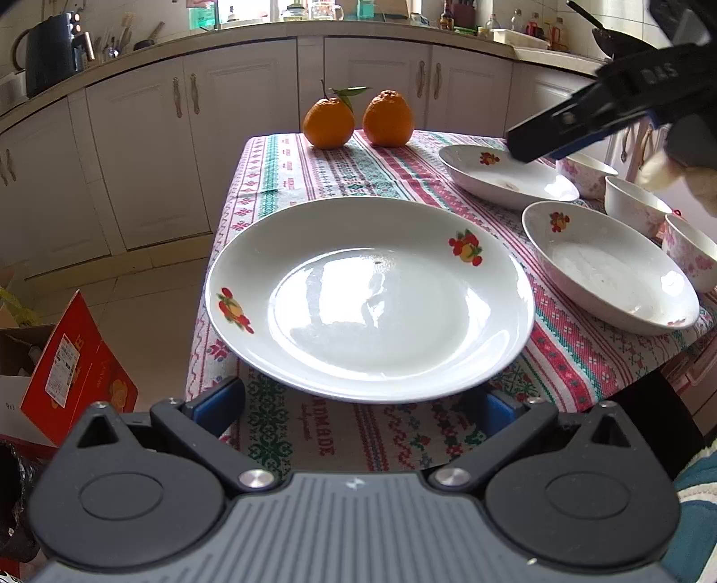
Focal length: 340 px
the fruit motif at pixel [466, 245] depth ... 22.1 cm.
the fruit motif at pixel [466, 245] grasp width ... 1.9 cm.
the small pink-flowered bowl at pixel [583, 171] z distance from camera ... 35.9 cm.
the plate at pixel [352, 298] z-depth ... 20.3 cm.
